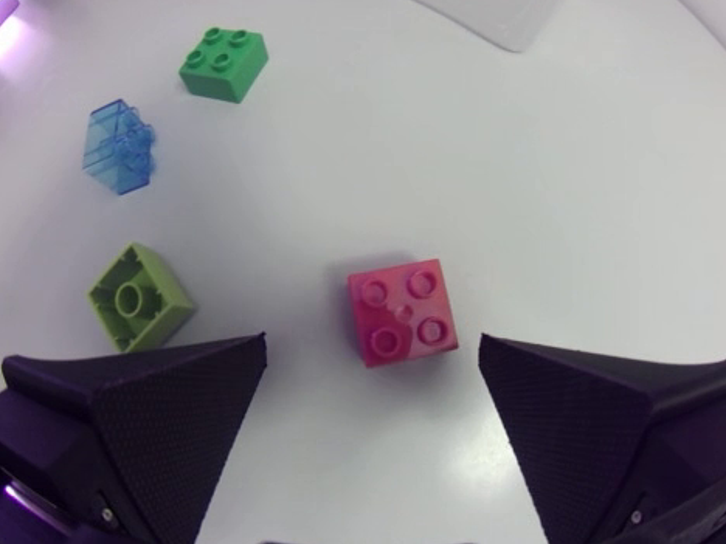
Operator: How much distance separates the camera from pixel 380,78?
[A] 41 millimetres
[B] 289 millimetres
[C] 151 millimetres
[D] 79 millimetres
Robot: C
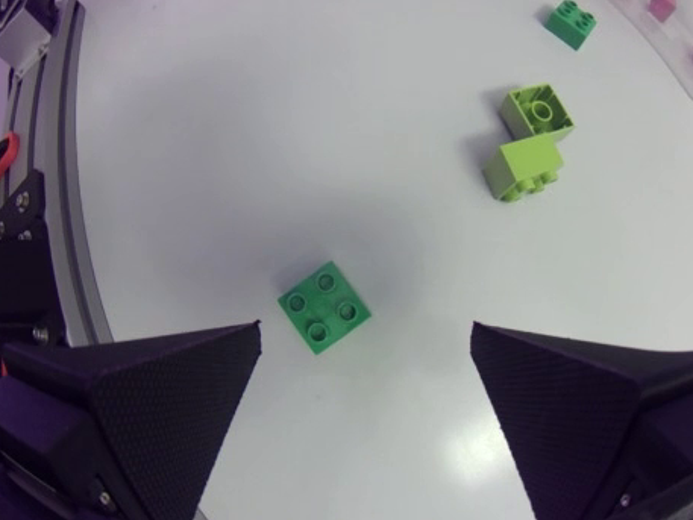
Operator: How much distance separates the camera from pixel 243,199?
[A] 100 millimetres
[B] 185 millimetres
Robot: B
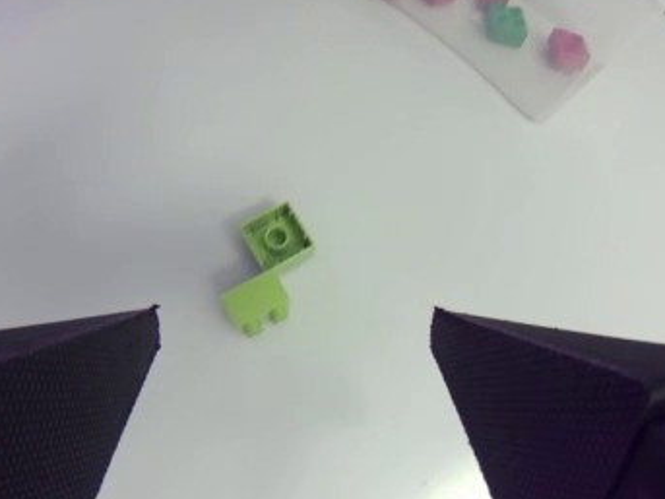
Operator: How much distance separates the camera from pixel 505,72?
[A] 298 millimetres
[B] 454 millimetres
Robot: A
